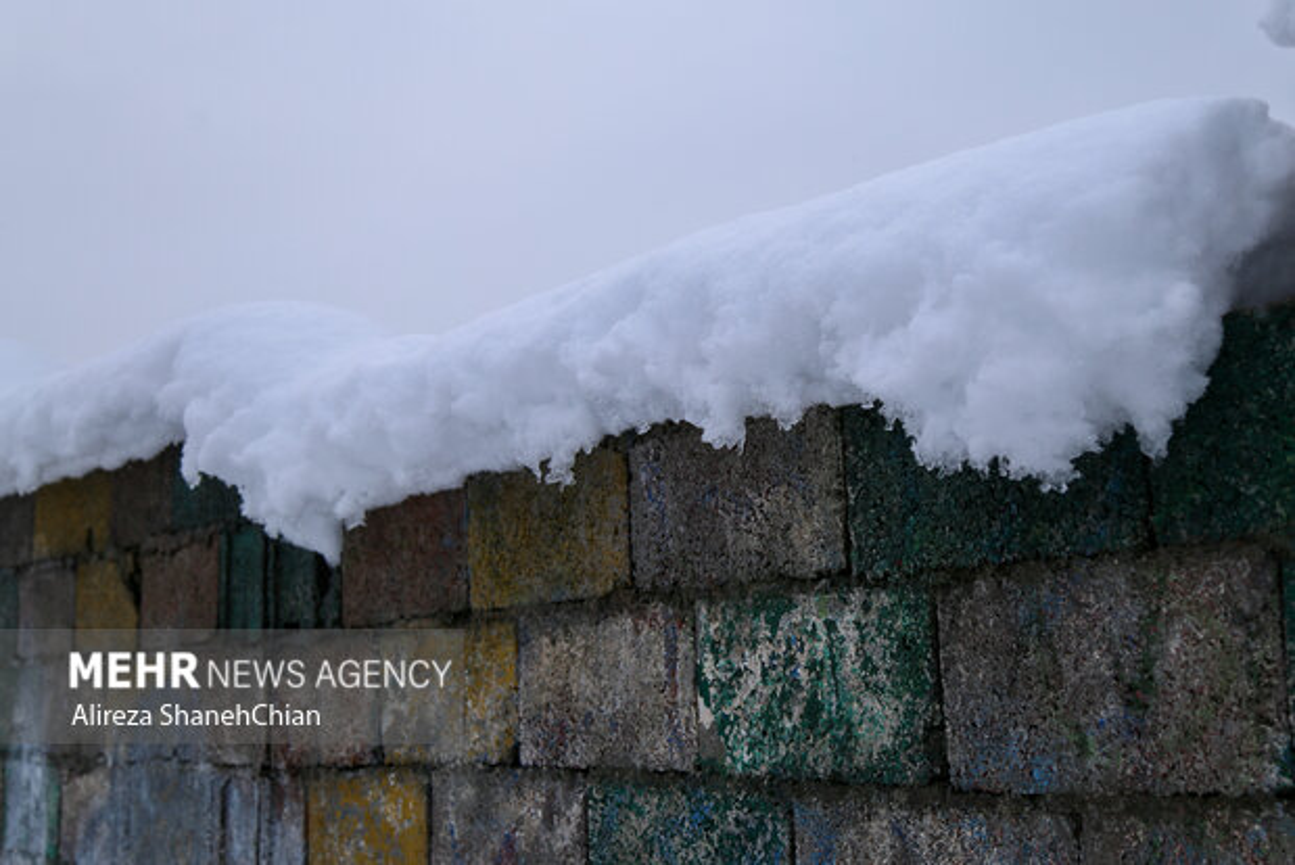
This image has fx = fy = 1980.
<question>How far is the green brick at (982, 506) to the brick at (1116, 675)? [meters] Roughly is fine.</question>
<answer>0.2 metres</answer>
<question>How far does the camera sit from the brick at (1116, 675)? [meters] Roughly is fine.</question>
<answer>1.8 metres</answer>
